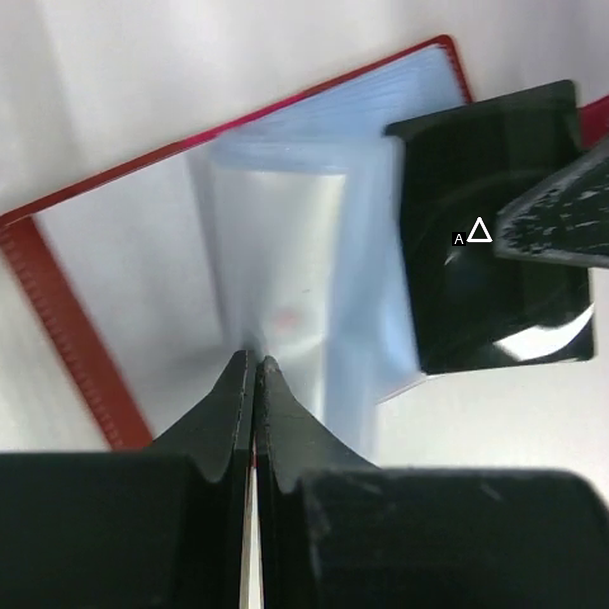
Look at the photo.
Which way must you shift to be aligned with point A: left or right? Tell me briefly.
Confirmed: right.
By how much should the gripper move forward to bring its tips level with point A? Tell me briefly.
0.039 meters in the pointing direction.
